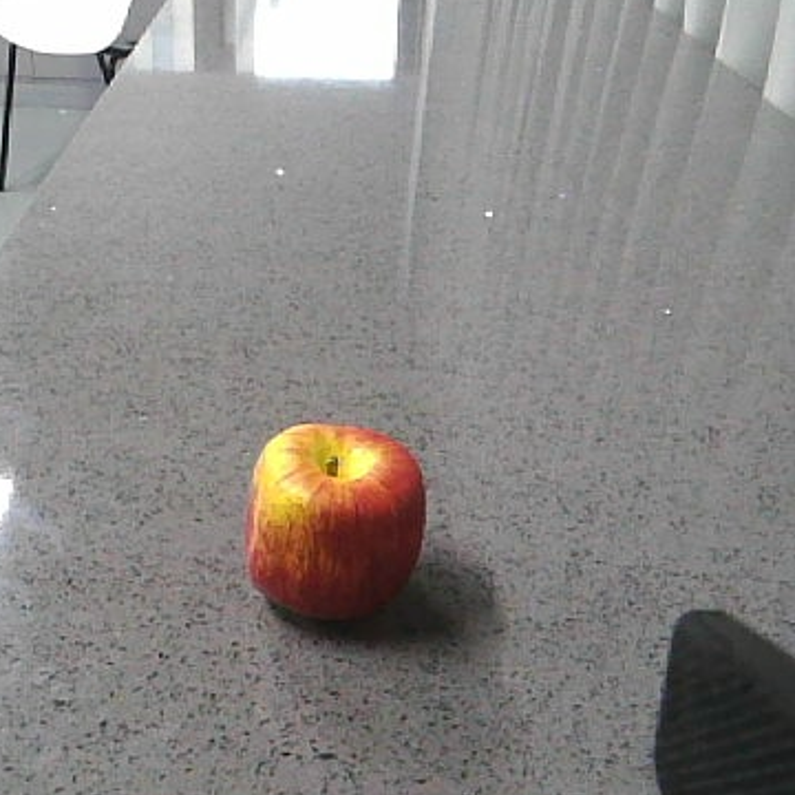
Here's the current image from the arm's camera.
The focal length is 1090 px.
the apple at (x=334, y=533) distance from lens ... 38.7cm
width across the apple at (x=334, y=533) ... 6.5cm
